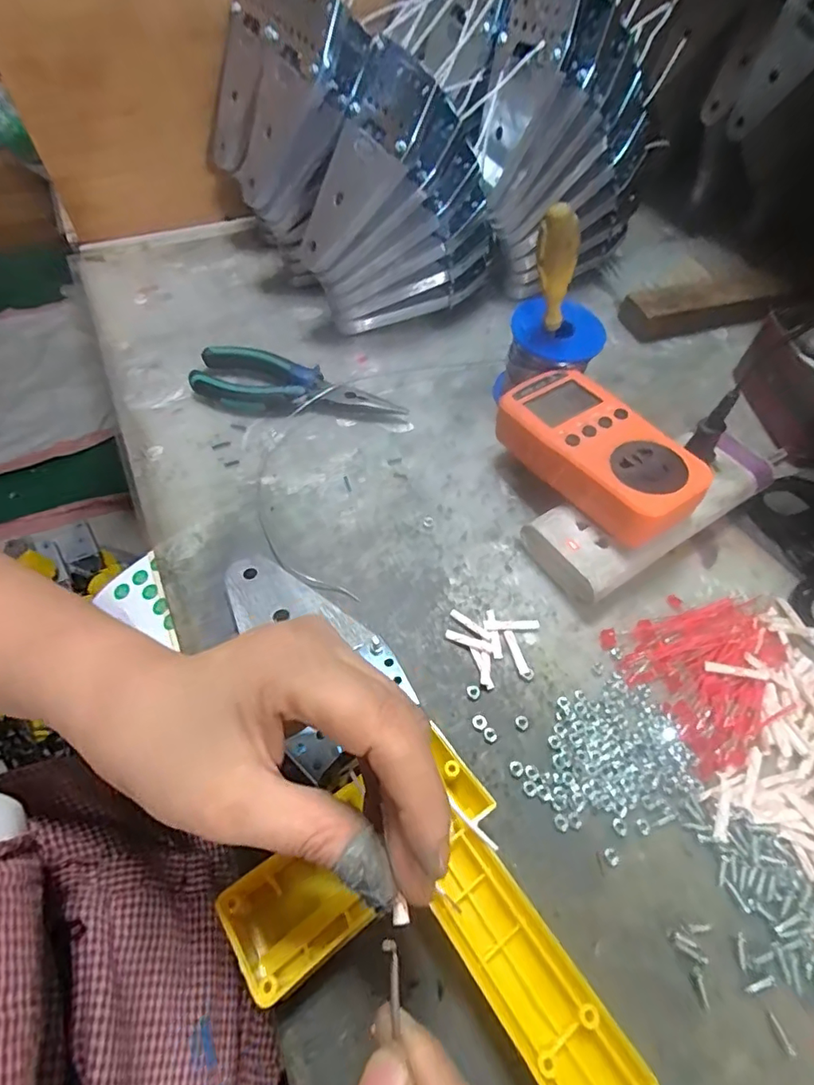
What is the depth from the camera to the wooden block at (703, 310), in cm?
46.0
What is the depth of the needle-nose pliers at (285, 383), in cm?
38.6
